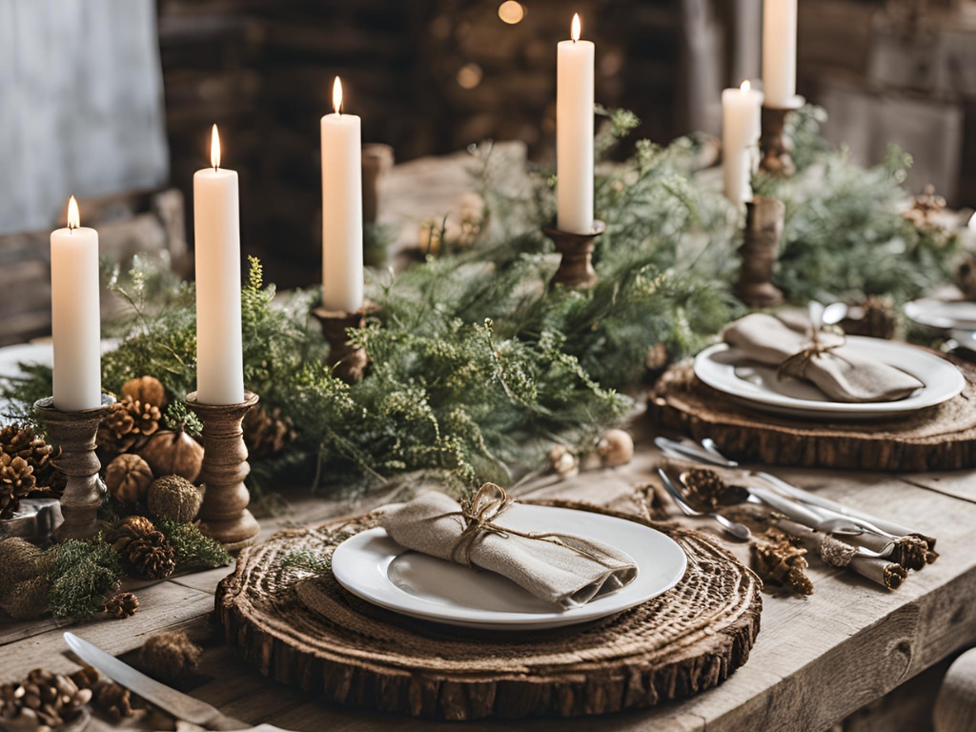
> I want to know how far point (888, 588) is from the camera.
137.2 cm
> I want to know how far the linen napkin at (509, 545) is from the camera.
127.8 cm
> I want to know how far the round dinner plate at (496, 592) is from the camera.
125.9 cm
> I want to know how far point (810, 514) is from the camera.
146.4 cm
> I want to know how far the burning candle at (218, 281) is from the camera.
135.9 cm
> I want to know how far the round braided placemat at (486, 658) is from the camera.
120.3 cm
